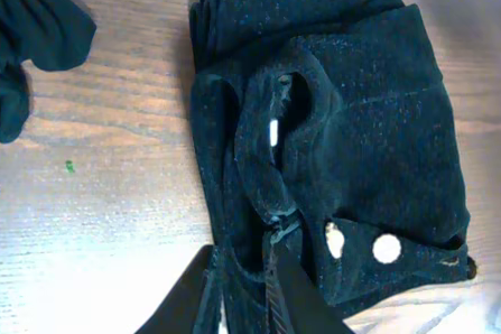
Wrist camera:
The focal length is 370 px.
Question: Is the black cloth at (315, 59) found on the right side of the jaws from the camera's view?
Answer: Yes

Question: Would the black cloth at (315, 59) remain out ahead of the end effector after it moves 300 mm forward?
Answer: No

